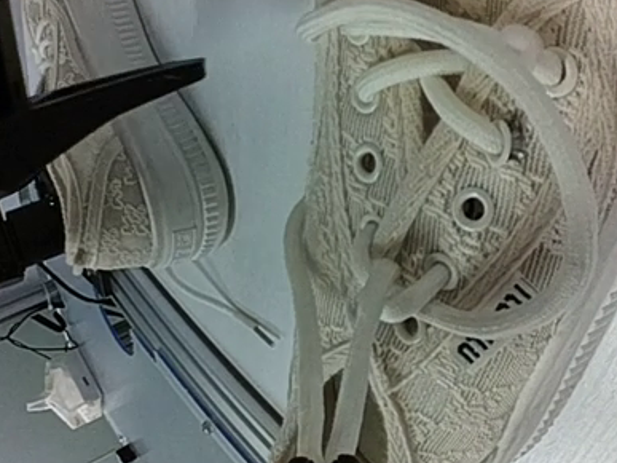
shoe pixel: (546, 23)
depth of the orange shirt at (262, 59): not in view
